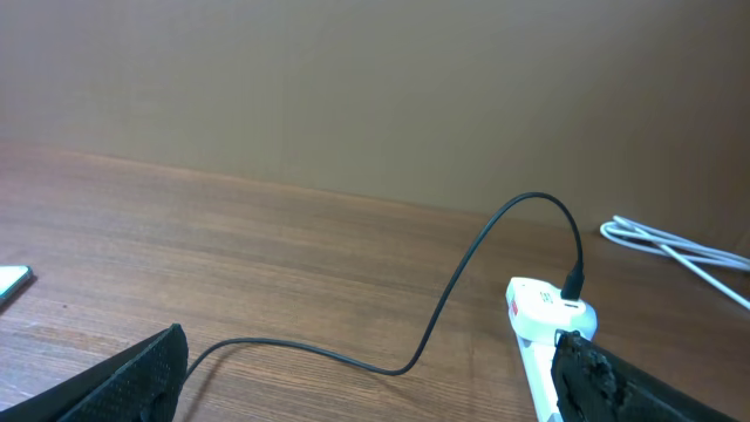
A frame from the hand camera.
Does the white adapter appear on the right-hand side relative to the gripper?
Options: Yes | No
Answer: Yes
Is the phone on the gripper's right or left side?
Options: left | right
Answer: left
Along the gripper's pointing direction, how far is the fingertip plane from the phone?
Options: 8.8 in | 4.8 in | 2.6 in | 16.0 in
Answer: 8.8 in
How far ahead of the fingertips is the white adapter, measured along the gripper's pointing direction?
Options: 7.3 in | 13.7 in | 3.9 in
Answer: 7.3 in
